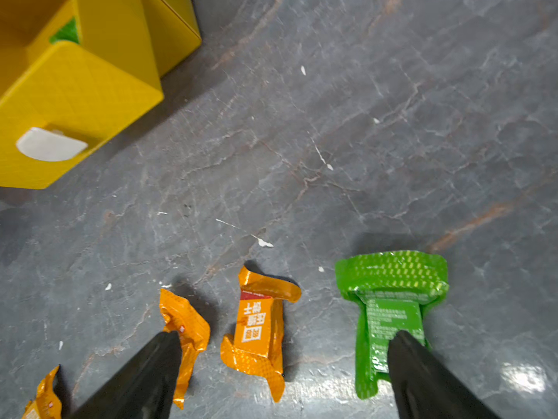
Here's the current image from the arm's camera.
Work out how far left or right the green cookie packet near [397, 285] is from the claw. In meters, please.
0.071 m to the right
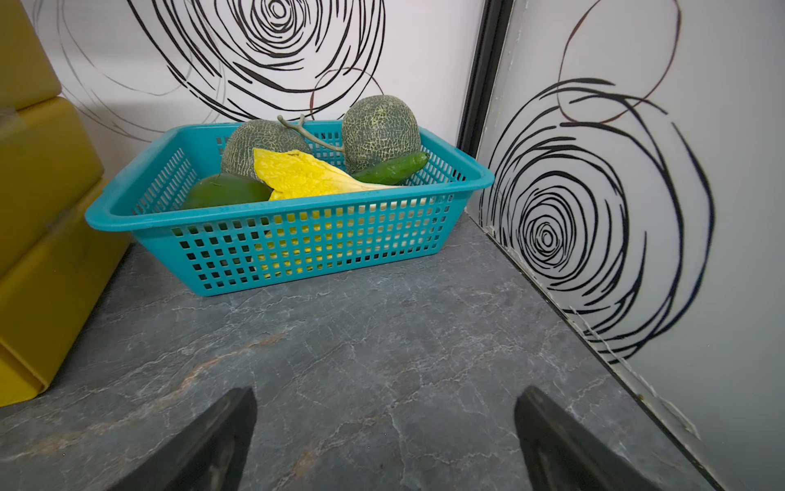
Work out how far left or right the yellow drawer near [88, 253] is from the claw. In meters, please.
0.278 m to the left
